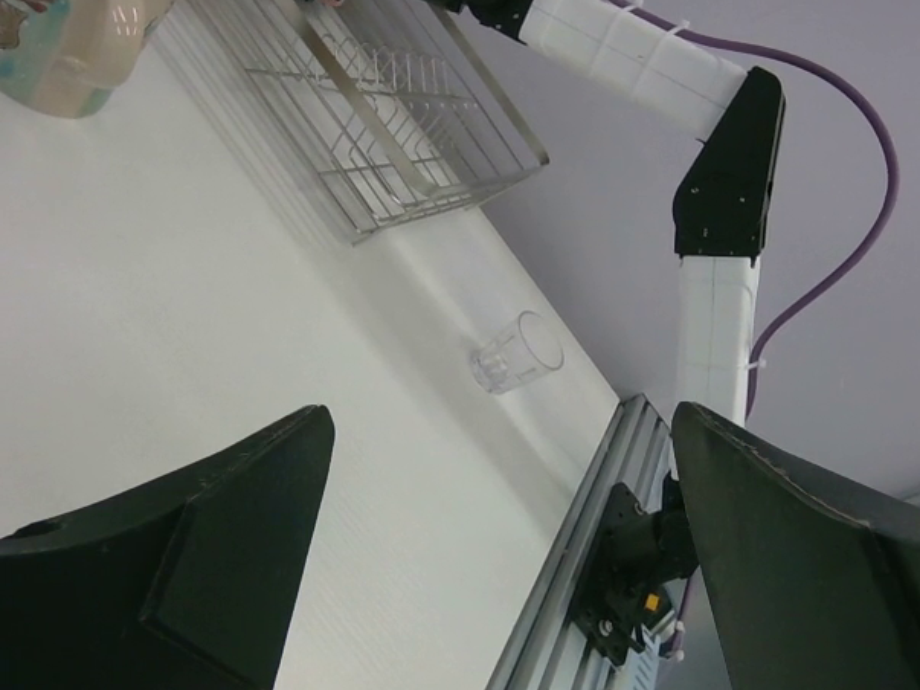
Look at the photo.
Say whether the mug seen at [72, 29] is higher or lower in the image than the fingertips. higher
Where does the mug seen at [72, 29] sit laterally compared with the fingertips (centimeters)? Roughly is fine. left 24
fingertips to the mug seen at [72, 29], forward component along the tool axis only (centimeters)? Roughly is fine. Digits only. 26
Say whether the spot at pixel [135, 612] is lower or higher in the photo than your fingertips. lower
